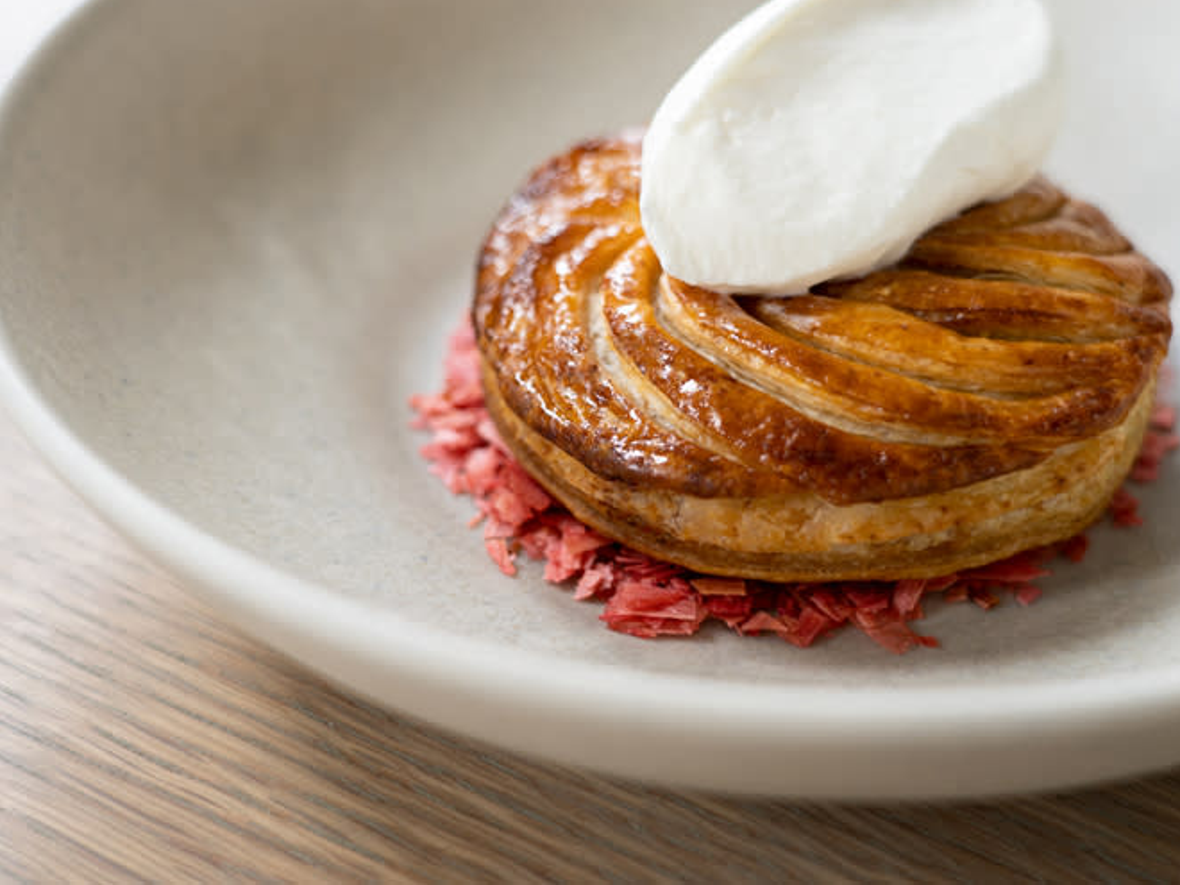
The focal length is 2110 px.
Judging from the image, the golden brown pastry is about 88 mm long.
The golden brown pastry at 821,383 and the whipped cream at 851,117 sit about 40 mm from each other.
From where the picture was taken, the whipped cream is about 288 mm away.
